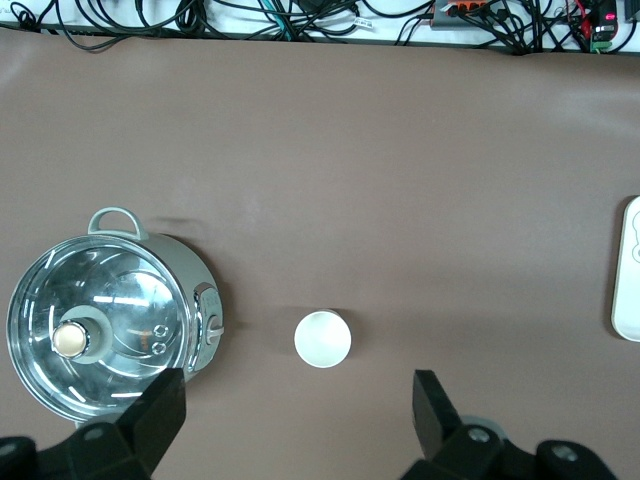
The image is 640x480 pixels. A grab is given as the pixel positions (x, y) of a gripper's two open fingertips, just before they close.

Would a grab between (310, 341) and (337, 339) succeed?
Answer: No

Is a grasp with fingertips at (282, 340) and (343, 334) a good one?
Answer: No

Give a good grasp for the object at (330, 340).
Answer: [[293, 327], [354, 341]]

